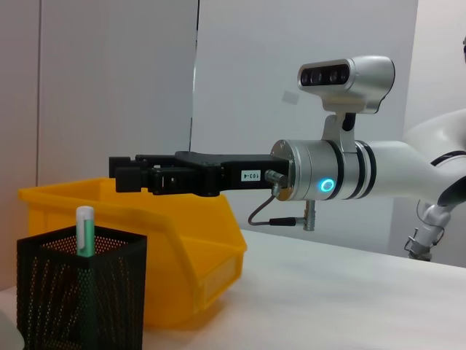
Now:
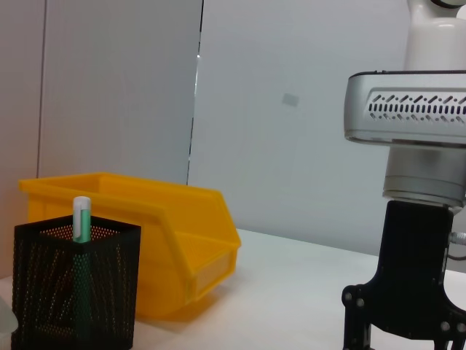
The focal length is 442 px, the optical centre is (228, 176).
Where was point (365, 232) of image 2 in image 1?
[370, 230]
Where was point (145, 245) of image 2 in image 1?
[151, 253]
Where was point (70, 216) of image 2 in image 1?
[73, 227]
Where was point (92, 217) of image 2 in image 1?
[95, 227]
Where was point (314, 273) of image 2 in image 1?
[321, 273]
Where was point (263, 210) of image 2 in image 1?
[265, 210]
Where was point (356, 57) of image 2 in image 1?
[356, 53]
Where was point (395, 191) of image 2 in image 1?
moved
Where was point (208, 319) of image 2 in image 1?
[217, 326]
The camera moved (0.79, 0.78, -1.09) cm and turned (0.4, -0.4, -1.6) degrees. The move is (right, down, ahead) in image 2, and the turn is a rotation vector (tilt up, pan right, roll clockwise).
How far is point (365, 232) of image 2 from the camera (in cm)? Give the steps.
Match in image 1: (370, 230)
Lens distortion: small
With the camera's turn undone = (370, 230) rotated by (-0.4, 0.4, 1.6) degrees = (372, 237)
Shift in x = 372 − 365 = 7 px, too small to triangulate
Depth ≈ 83.6 cm
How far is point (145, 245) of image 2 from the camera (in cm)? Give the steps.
Match in image 1: (151, 253)
Lens distortion: small
With the camera's turn undone = (151, 253) rotated by (-0.4, 0.4, 1.6) degrees = (152, 254)
Shift in y = 254 − 245 = 9 px, too small to triangulate
Depth ≈ 44.1 cm
